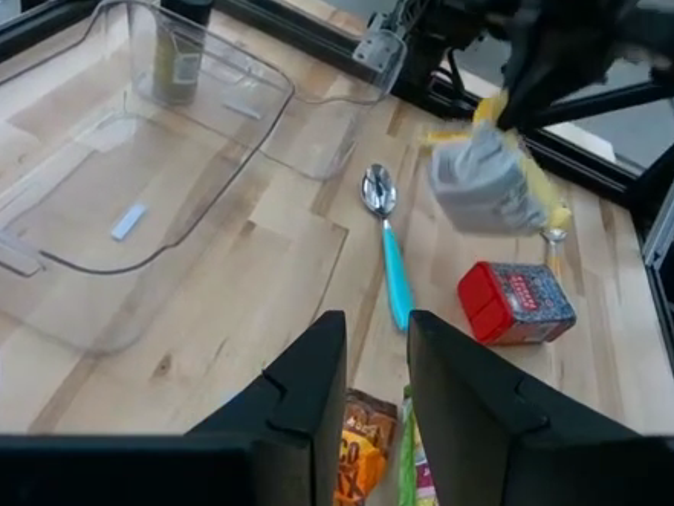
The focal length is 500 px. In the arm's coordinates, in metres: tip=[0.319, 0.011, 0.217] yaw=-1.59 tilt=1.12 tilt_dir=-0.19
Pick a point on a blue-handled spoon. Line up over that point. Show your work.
Blue-handled spoon: pixel (379, 193)
Going straight down, the gripper lands: below the image
Offset right in the image ≈ 0.115 m
Offset up in the image ≈ 0.320 m
Image right, in the arm's axes = (cos(yaw), sin(yaw)) = (cos(-1.59), sin(-1.59)) = (-0.019, -1.000)
Image up, in the arm's axes = (-sin(yaw), cos(yaw)) = (1.000, -0.019)
Move = offset right * image right + offset up * image up = 0.115 * (-0.019, -1.000) + 0.320 * (1.000, -0.019) = (0.318, -0.121) m
New position = tip + move = (0.319, 0.011) + (0.318, -0.121) = (0.637, -0.110) m
Length of the move = sqrt(0.318^2 + (-0.121)^2) = 0.340 m
Lined up before moving (within 0.02 m)? 0.340 >= 0.02, so no
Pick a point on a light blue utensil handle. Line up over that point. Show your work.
Light blue utensil handle: pixel (399, 291)
Going straight down, the gripper lands: below the image
Offset right in the image ≈ 0.125 m
Offset up in the image ≈ 0.198 m
Image right, in the arm's axes = (cos(yaw), sin(yaw)) = (cos(-1.59), sin(-1.59)) = (-0.019, -1.000)
Image up, in the arm's axes = (-sin(yaw), cos(yaw)) = (1.000, -0.019)
Move = offset right * image right + offset up * image up = 0.125 * (-0.019, -1.000) + 0.198 * (1.000, -0.019) = (0.196, -0.129) m
New position = tip + move = (0.319, 0.011) + (0.196, -0.129) = (0.515, -0.118) m
Length of the move = sqrt(0.196^2 + (-0.129)^2) = 0.235 m
Lined up before moving (within 0.02 m)? 0.235 >= 0.02, so no
